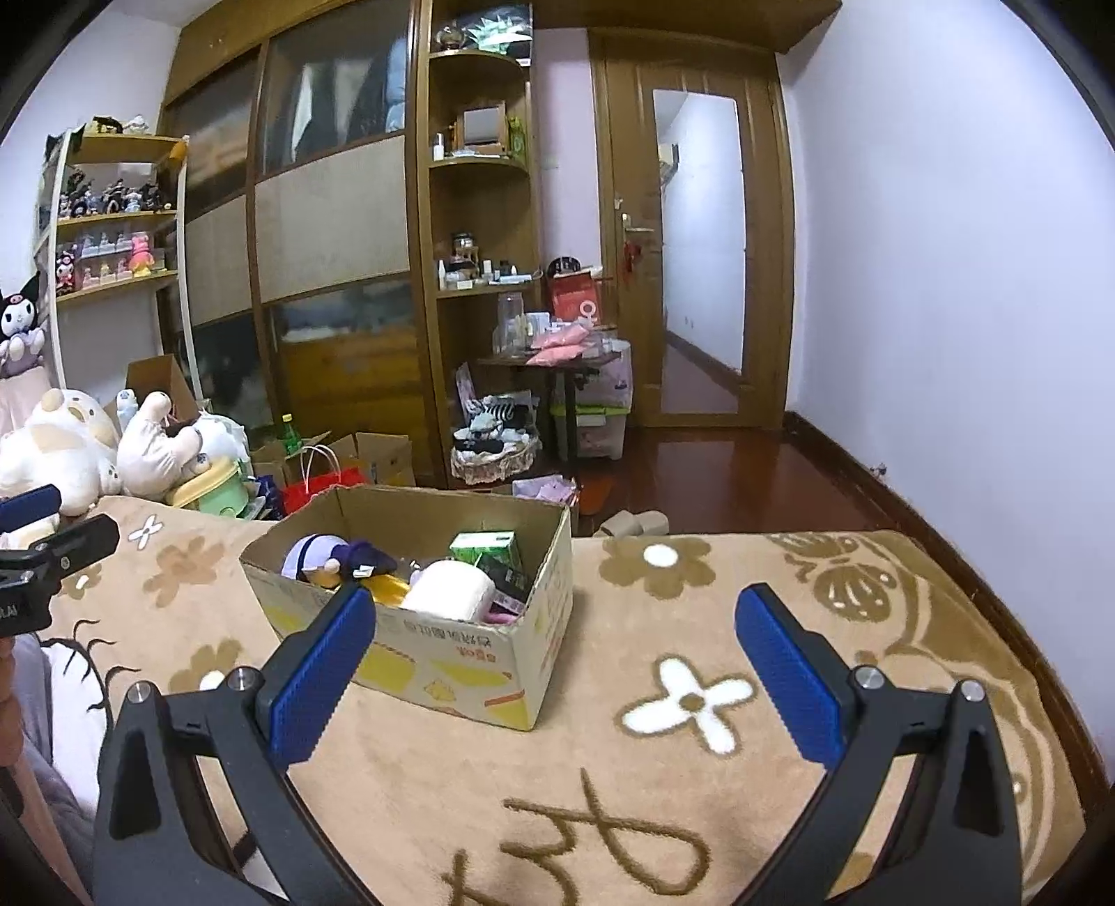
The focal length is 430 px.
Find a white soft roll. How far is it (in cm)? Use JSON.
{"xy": [451, 589], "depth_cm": 24.4}
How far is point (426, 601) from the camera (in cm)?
23.5
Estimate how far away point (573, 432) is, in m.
1.385
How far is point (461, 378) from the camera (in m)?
1.491
